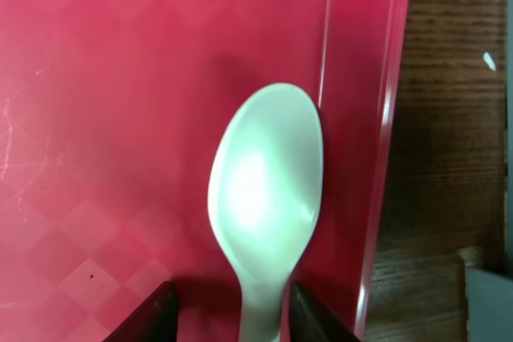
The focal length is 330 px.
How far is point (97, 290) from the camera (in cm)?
9.2
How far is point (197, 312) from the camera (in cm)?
10.0
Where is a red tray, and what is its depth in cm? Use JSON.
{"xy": [79, 94], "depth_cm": 8.4}
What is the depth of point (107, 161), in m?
0.09
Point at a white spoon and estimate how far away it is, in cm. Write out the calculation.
Location: (266, 182)
Endpoints: (210, 222), (315, 222)
Apparent size = 315 - 210 = 105 px
Physical size: about 3.0 cm
Depth = focal length * physical size / apparent size = 330 * 3.0 / 105 = 9.4 cm
